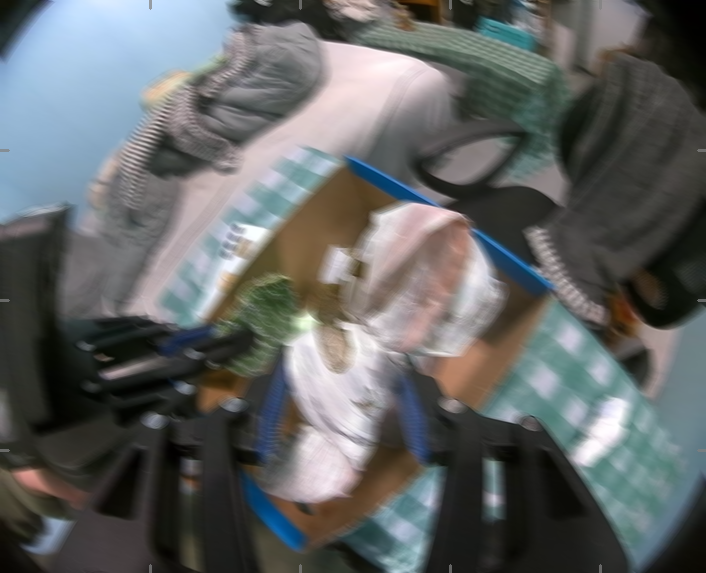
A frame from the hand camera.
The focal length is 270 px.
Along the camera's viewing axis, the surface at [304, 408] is 0.10 m out.
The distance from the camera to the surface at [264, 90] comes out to 0.74 m.
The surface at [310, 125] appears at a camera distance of 0.80 m.
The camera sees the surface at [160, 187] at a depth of 0.83 m.
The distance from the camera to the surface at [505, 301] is 0.23 m.
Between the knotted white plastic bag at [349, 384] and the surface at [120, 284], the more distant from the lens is the surface at [120, 284].
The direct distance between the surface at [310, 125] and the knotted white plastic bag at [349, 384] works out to 0.92 m.
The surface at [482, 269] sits 0.10 m from the camera.
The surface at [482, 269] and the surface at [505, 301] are 0.17 m apart.
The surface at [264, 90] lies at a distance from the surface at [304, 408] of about 1.00 m.
